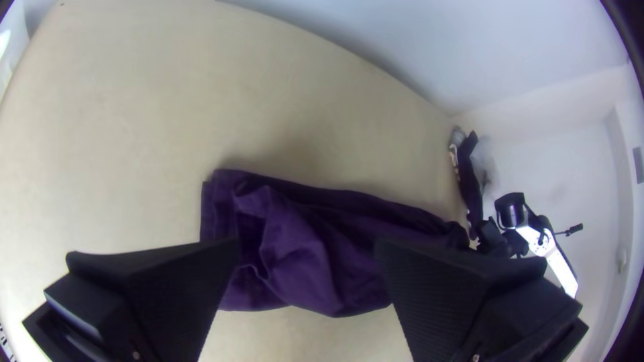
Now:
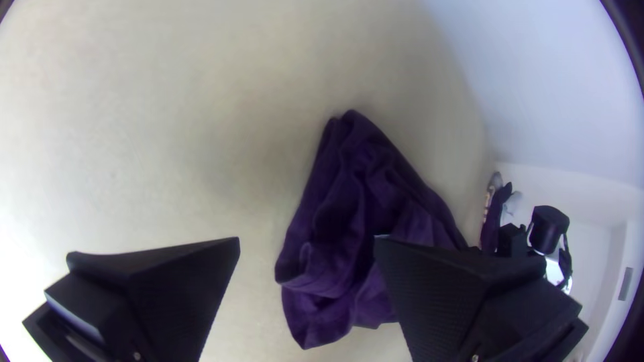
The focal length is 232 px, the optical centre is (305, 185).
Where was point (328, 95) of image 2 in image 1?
[198, 167]
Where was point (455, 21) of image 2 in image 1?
[345, 11]
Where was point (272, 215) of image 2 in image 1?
hidden
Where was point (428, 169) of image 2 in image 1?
[337, 172]
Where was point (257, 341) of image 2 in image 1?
[223, 353]
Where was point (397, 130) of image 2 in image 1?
[278, 159]
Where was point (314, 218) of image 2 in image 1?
hidden
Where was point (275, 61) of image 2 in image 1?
[153, 164]
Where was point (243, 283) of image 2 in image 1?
hidden
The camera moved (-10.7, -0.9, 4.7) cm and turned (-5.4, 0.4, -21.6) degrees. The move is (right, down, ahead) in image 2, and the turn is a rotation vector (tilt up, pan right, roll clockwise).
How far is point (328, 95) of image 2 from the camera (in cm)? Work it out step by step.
Match in image 1: (198, 167)
Lens distortion: too large to triangulate
Estimated depth ≈ 16.0 cm
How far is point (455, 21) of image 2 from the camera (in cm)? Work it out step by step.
Match in image 1: (345, 11)
Lens distortion: too large to triangulate
Estimated depth ≈ 36.5 cm
